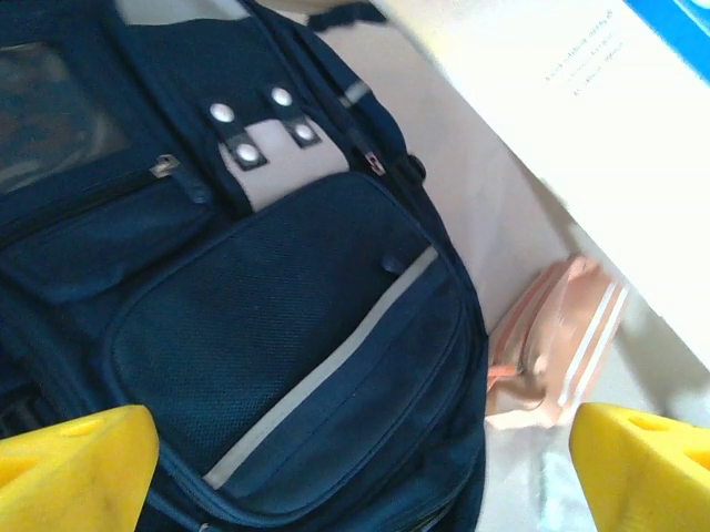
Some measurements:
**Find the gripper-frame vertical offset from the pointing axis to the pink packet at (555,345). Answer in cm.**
17.4 centimeters down

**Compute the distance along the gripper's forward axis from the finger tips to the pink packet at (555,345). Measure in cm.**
26.9 centimeters

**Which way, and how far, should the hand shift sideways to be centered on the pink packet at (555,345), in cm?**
18.5 centimeters right

